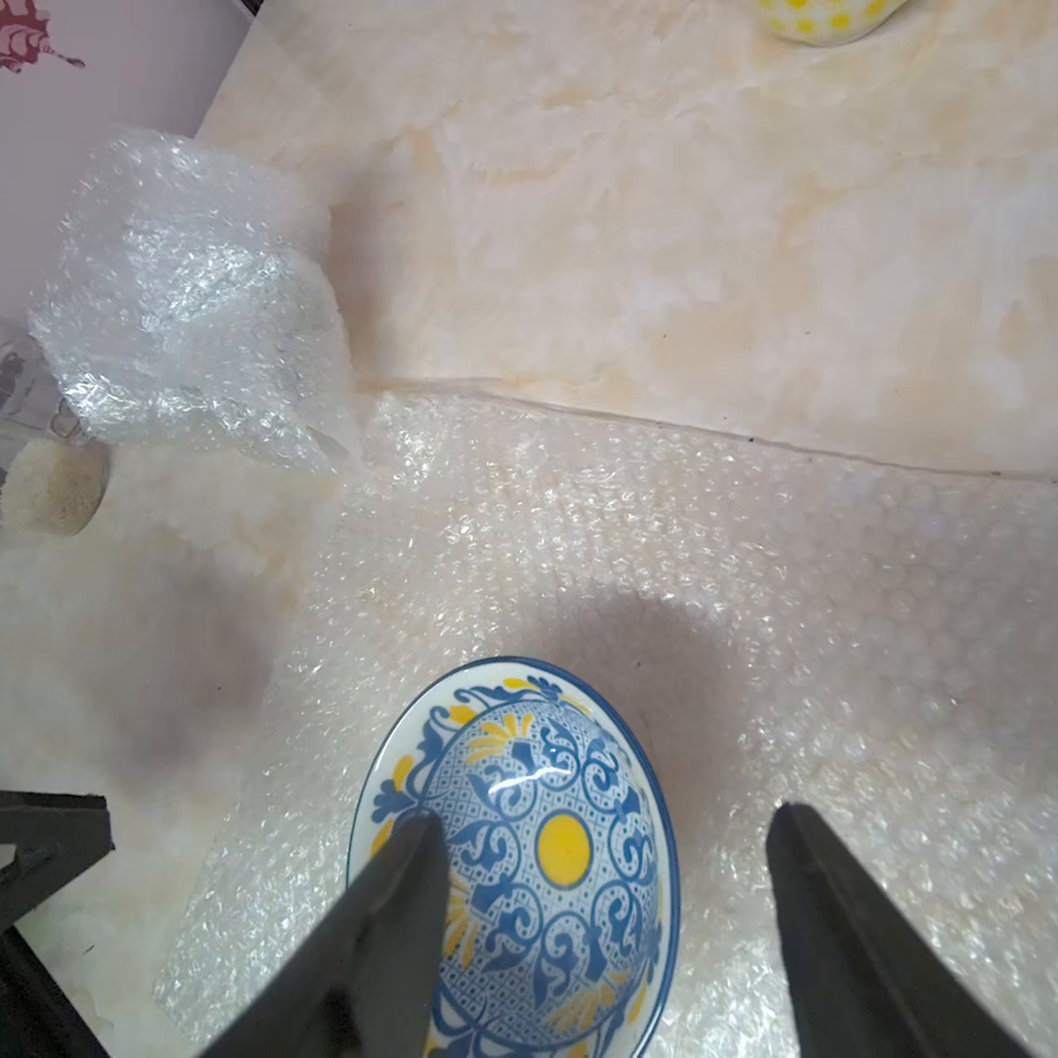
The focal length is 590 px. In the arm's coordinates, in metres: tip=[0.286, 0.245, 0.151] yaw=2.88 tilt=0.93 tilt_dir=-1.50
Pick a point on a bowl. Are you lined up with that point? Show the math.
Bowl: pixel (509, 751)
Where the gripper would land if it went straight down: (767, 813)
Gap right in the image ≈ -0.091 m
Gap up in the image ≈ 0.018 m
Image right, in the arm's axes = (cos(yaw), sin(yaw)) = (cos(2.88), sin(2.88)) = (-0.966, 0.259)
Image up, in the arm's axes = (-sin(yaw), cos(yaw)) = (-0.259, -0.966)
Move = gap right × image right + gap up × image up = -0.091 × (-0.966, 0.259) + 0.018 × (-0.259, -0.966) = (0.083, -0.041) m
New position = tip + move = (0.286, 0.245) + (0.083, -0.041) = (0.369, 0.204) m
Distance to move = √(0.083² + (-0.041)²) = 0.093 m
Lined up (within 0.02 m)? 0.093 ≥ 0.02, so no
